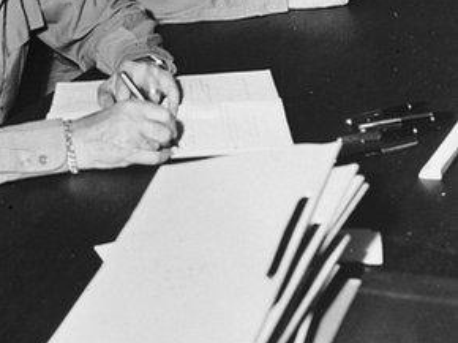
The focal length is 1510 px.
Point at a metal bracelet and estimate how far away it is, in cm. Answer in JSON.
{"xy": [70, 147], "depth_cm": 205.0}
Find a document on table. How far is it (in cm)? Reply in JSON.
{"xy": [206, 113], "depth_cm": 218.3}
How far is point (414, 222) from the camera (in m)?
1.88
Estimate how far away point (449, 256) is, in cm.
180.8
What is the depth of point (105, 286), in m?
1.66
